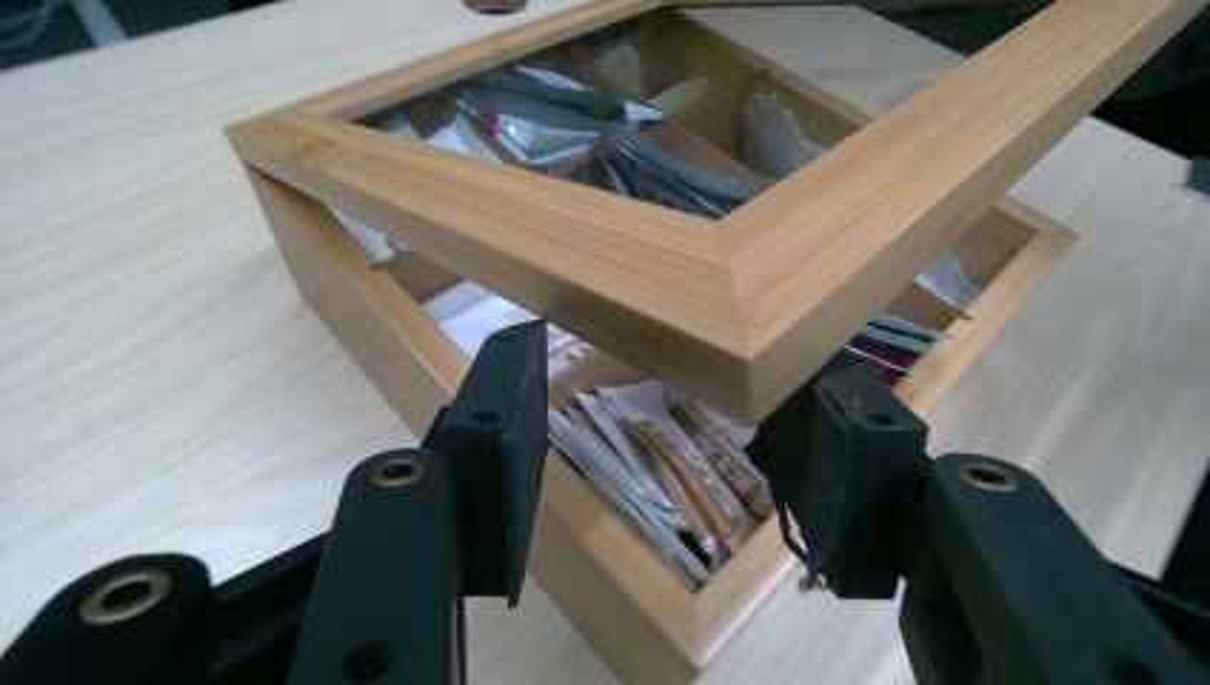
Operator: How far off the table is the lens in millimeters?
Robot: 223 millimeters
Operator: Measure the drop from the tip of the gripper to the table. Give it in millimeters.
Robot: 129 millimeters
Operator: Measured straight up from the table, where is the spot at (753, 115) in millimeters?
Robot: 66 millimeters
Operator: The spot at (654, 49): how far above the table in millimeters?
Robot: 64 millimeters
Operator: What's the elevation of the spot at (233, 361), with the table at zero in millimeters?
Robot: 0 millimeters
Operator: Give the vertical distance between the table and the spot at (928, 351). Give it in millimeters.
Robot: 75 millimeters
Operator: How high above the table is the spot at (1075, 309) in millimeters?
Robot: 0 millimeters
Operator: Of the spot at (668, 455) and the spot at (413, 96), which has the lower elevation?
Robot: The spot at (668, 455)
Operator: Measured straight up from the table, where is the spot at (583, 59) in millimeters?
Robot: 73 millimeters
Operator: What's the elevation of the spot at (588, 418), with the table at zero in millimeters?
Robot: 60 millimeters
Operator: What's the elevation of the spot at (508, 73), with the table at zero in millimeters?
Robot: 82 millimeters
